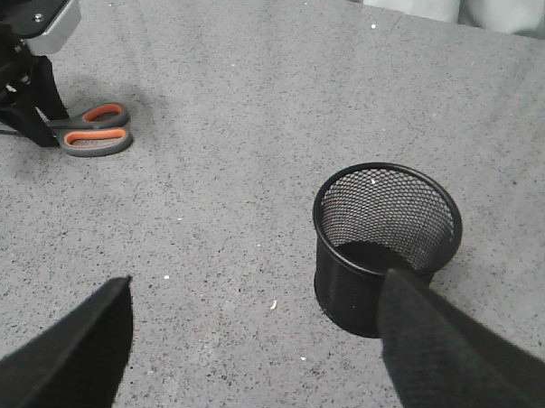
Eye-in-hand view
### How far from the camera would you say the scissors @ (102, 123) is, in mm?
469

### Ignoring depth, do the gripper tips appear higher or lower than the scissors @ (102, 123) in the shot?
lower

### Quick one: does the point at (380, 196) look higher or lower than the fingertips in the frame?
higher

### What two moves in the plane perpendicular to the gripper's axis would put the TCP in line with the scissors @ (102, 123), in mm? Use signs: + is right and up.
-161, -32

